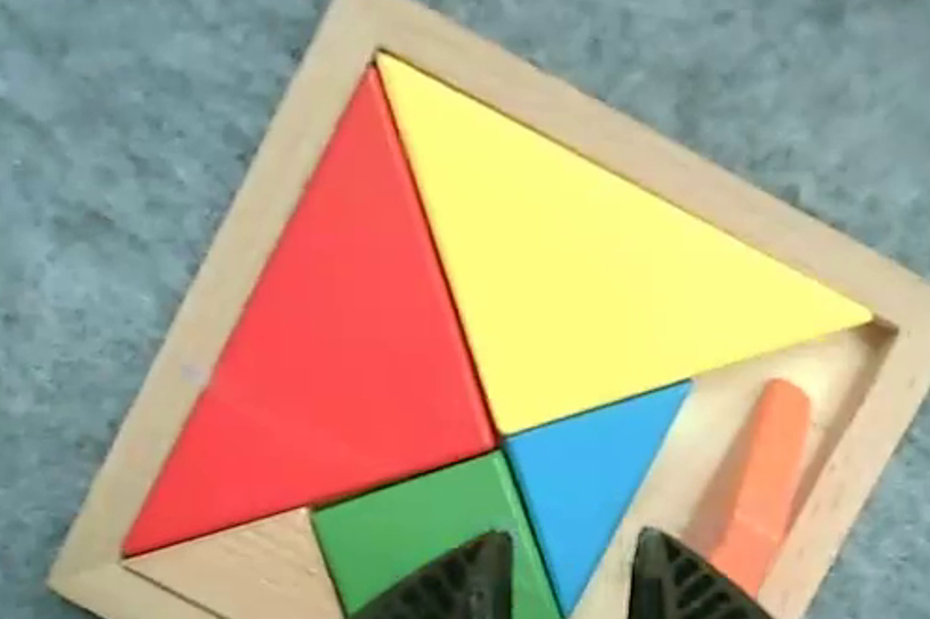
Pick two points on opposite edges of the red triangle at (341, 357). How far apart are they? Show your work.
Real size ≈ 4.9 cm
Endpoints: (244, 308), (494, 436)
Size in the image = √((494 - 244)² + (436 - 308)²) = 281 px
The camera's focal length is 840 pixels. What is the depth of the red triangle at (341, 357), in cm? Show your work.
Depth = focal length · real size / size in the image = 840 · 4.9 / 281 = 14.6 cm
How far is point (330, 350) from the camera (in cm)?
14.7
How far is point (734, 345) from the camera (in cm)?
14.7
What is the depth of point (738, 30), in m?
0.15
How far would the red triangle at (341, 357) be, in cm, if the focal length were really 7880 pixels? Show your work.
Depth = focal length · real size / size in the image = 7880 · 4.9 / 281 = 137.4 cm
